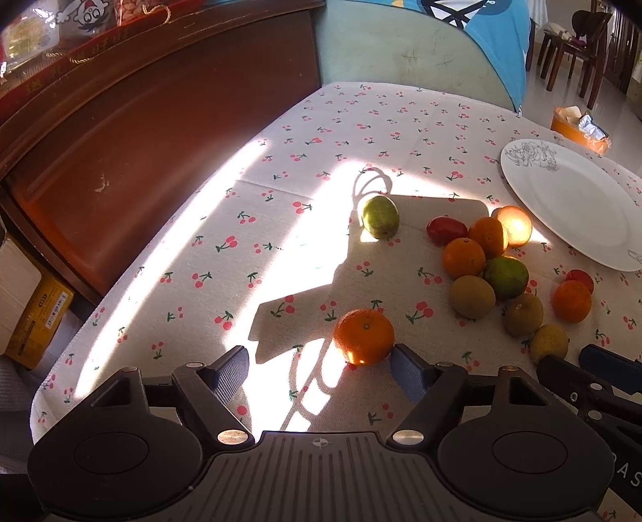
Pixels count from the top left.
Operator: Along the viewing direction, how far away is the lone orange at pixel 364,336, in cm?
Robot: 15.6 cm.
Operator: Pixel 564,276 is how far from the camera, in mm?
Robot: 186 mm.
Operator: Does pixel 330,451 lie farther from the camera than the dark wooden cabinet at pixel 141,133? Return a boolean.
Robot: False
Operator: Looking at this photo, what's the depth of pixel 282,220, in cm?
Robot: 24.1 cm.
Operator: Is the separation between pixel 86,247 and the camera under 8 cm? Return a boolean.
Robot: False
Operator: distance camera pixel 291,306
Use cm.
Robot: 19.7 cm.
